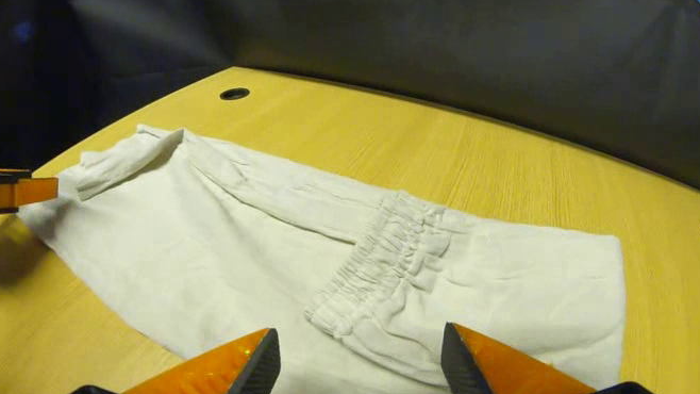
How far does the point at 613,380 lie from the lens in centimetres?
15.7

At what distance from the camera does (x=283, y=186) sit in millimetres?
367

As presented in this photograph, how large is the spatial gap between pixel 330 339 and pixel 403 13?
49.5 cm

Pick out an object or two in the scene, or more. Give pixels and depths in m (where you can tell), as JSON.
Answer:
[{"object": "yellow wooden table", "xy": [677, 333]}, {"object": "gathered elastic waist", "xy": [368, 264], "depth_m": 0.233}]

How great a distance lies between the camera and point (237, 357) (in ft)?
0.385

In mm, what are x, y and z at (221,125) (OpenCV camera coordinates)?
(-204, -128, 503)

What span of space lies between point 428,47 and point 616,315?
1.567 ft

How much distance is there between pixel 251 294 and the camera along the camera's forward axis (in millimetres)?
249

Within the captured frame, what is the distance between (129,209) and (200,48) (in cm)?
47.1

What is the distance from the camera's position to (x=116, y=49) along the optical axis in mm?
605

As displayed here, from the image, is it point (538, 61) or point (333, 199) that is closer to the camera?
point (333, 199)

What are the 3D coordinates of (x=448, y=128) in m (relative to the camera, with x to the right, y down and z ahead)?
(0.153, -0.121, 0.507)

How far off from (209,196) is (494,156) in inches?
14.70

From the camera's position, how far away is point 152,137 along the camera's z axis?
439 millimetres

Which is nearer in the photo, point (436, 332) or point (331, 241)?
point (436, 332)

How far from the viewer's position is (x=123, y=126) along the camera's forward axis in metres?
0.524

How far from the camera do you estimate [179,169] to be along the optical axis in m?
0.376

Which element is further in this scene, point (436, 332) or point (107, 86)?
point (107, 86)
